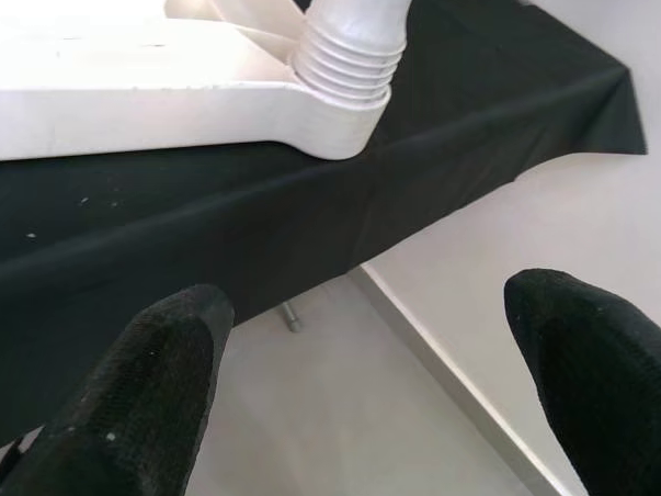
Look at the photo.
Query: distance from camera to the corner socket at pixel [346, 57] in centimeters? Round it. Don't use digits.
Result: Twenty-two centimetres.
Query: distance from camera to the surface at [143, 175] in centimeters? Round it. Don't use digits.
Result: Twenty-two centimetres.
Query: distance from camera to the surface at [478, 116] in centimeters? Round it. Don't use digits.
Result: Thirty-five centimetres.
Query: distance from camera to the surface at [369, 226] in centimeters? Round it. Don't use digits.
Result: Thirty-five centimetres.
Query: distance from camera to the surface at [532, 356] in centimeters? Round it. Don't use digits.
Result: Nine centimetres.
